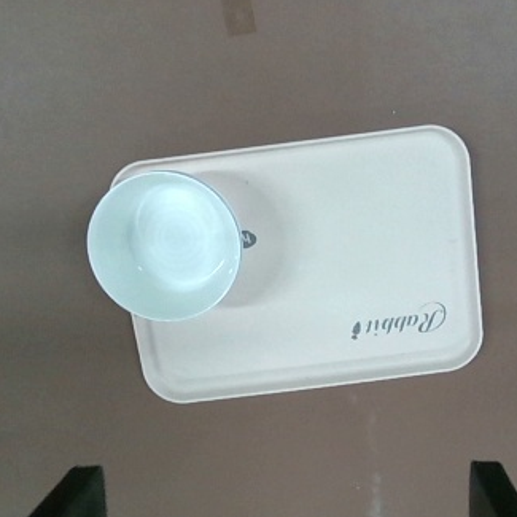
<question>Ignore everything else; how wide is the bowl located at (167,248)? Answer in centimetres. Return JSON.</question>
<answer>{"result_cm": 11.7}</answer>
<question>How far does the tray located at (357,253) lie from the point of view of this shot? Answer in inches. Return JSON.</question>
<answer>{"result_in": 21.3}</answer>
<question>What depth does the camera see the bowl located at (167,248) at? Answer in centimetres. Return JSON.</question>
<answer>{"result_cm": 52.0}</answer>
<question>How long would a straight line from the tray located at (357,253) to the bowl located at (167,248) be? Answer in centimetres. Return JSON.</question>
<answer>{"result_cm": 16.2}</answer>
